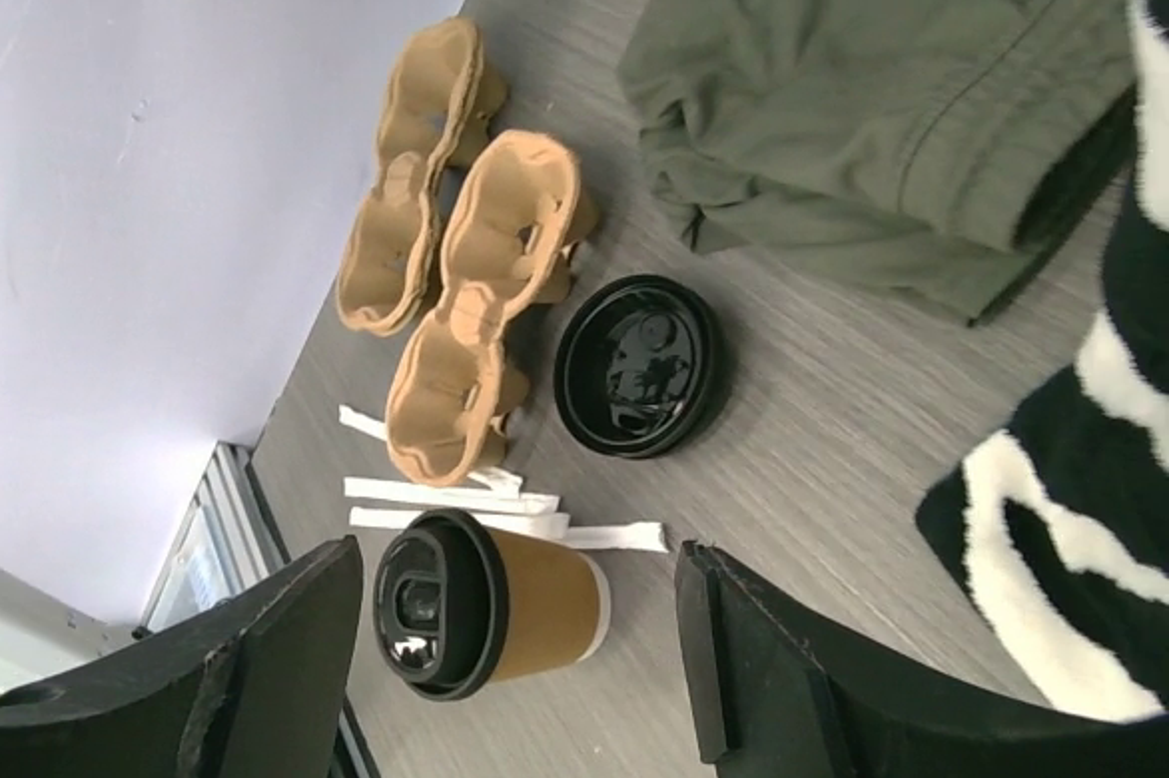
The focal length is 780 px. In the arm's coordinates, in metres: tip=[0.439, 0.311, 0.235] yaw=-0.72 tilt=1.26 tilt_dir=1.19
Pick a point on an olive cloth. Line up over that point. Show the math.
Olive cloth: pixel (918, 138)
Going straight down, the gripper lands at: (925, 612)
Error right in the picture ≈ 0.033 m
Error up in the picture ≈ 0.166 m
Picture right, in the arm's axes = (cos(yaw), sin(yaw)) = (cos(-0.72), sin(-0.72)) = (0.752, -0.659)
Picture up, in the arm's axes = (-sin(yaw), cos(yaw)) = (0.659, 0.752)
Move = error right × picture right + error up × picture up = 0.033 × (0.752, -0.659) + 0.166 × (0.659, 0.752) = (0.134, 0.103) m
New position = tip + move = (0.439, 0.311) + (0.134, 0.103) = (0.573, 0.414) m
Distance to move = √(0.134² + 0.103²) = 0.169 m
Lined up to begin with (within 0.02 m)? 0.169 ≥ 0.02, so no
